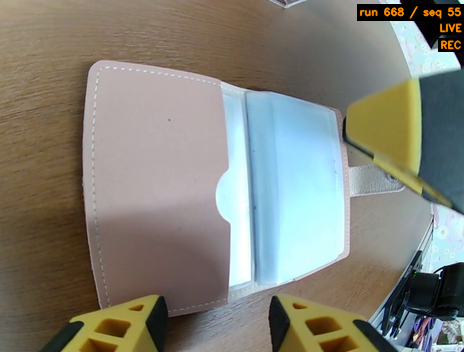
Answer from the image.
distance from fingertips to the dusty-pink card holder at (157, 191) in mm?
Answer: 52
